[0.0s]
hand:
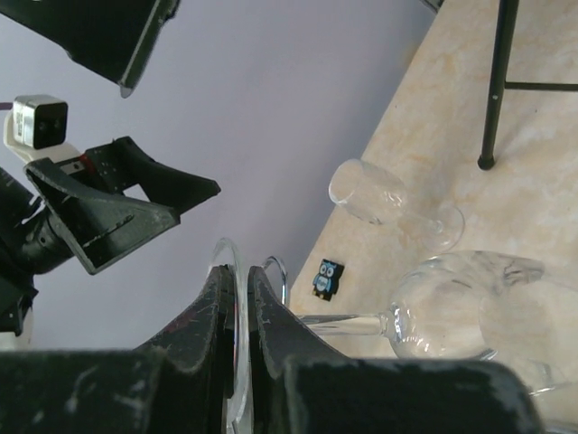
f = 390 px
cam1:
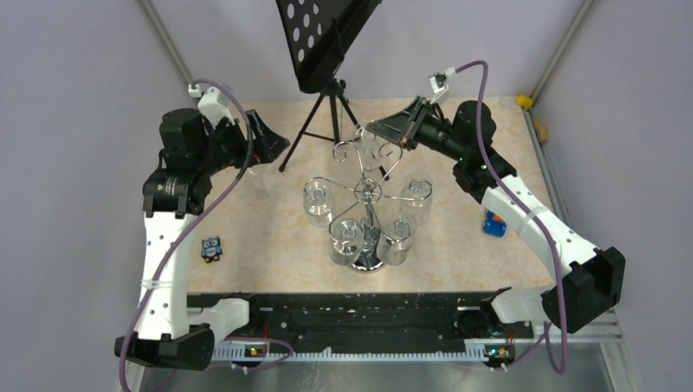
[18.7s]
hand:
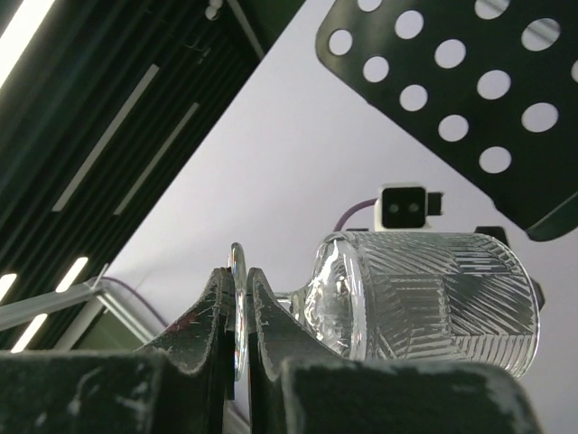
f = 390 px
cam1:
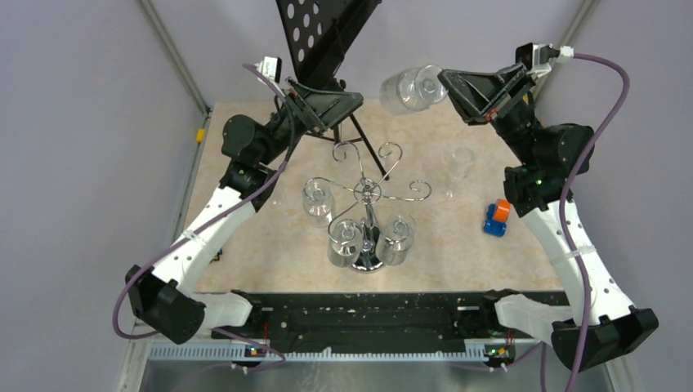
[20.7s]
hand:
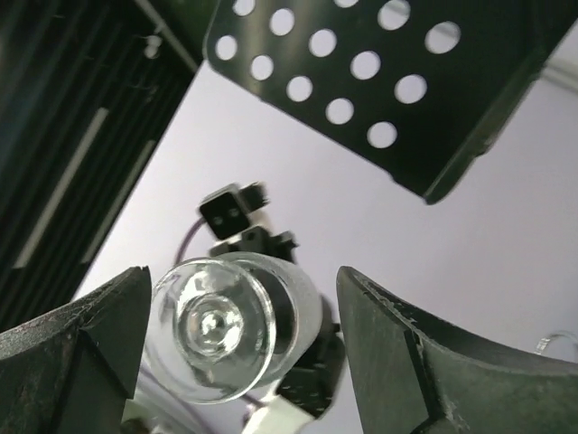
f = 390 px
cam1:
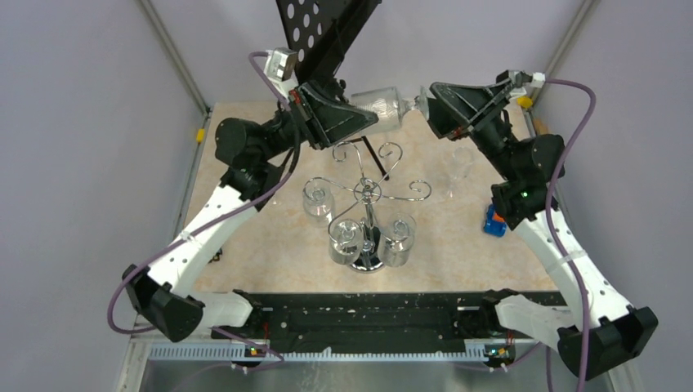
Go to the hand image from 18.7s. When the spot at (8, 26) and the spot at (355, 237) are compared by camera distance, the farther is the spot at (8, 26).
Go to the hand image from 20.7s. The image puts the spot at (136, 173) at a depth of 3.02 metres.
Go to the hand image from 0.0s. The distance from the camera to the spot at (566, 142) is 0.47 metres.
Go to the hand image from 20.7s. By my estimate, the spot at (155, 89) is 2.70 metres from the camera.
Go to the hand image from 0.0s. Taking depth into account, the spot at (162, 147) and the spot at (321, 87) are 0.33 metres apart.
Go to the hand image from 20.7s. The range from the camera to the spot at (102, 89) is 2.20 metres.
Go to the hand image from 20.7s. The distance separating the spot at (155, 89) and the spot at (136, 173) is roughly 0.69 metres.
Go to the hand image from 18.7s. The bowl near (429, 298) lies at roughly 0.16 metres from the camera.
